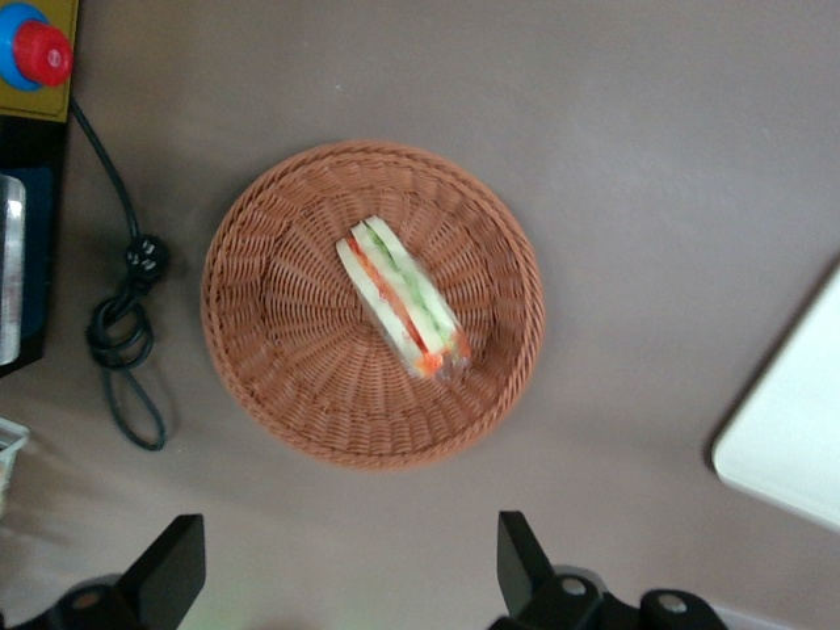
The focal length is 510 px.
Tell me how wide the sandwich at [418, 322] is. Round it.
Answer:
Edge to edge, the sandwich at [418, 322] spans 0.06 m.
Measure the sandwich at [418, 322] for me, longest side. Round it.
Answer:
The true length of the sandwich at [418, 322], not its pixel size, is 0.15 m.
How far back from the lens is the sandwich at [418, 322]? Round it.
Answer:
The distance between the lens and the sandwich at [418, 322] is 0.42 m.
